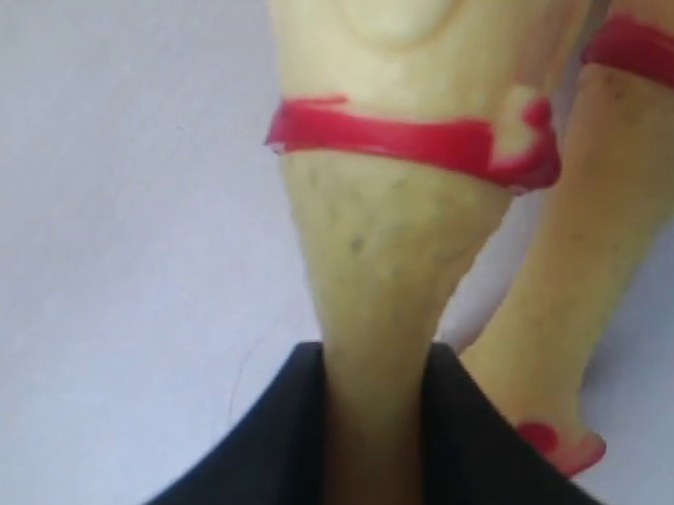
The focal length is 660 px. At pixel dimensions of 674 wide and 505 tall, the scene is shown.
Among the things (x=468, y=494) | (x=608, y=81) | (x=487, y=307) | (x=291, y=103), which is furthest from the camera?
(x=487, y=307)

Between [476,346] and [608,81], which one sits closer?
[608,81]

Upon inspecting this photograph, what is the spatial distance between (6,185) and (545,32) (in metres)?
0.201

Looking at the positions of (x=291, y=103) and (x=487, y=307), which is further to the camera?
(x=487, y=307)

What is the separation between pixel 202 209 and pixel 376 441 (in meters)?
0.138

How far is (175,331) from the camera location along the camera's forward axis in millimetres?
228

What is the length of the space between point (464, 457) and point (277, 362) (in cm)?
14.7

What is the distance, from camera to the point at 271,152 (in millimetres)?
215

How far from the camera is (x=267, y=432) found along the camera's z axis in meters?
0.087

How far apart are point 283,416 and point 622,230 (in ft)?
0.336

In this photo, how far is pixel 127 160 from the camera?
22.4 cm

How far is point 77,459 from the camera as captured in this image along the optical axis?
0.239 m

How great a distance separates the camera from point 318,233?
0.097 m

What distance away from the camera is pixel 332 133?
8.9 centimetres

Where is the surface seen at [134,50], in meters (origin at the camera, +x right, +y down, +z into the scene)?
(-0.066, -0.066, 0.219)

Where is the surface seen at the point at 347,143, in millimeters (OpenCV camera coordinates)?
(1, -15, 88)

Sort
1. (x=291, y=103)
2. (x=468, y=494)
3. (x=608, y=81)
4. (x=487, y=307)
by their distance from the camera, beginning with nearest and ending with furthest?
(x=468, y=494)
(x=291, y=103)
(x=608, y=81)
(x=487, y=307)

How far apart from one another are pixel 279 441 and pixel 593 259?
104 mm

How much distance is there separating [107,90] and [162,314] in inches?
3.01

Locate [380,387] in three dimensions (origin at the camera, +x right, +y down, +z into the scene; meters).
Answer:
(0.006, 0.020, 0.098)

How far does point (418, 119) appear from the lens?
0.280ft

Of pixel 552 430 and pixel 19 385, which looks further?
pixel 19 385

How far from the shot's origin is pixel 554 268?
6.47 inches
